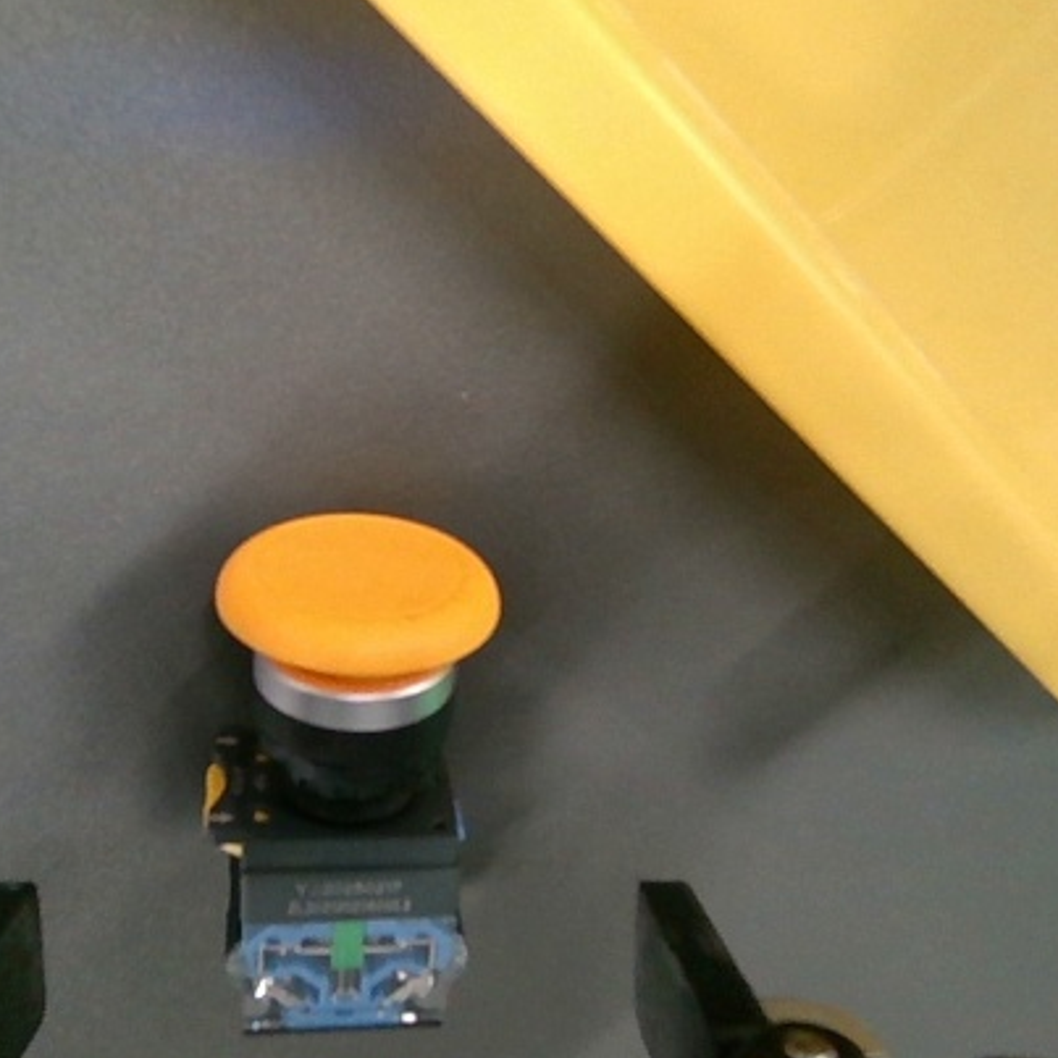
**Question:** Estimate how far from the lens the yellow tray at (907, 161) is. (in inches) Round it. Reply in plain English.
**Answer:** The depth of the yellow tray at (907, 161) is 6 in.

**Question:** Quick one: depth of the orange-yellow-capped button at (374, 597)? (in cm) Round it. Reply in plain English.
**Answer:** Seen from the camera, the orange-yellow-capped button at (374, 597) lies at a depth of 14 cm.

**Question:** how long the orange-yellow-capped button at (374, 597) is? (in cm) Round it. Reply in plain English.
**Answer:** The longest visible dimension of the orange-yellow-capped button at (374, 597) is 4 cm.

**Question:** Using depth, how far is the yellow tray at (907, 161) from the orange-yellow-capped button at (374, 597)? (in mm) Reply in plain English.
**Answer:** The estimated distance from the orange-yellow-capped button at (374, 597) to the yellow tray at (907, 161) is 99 mm.

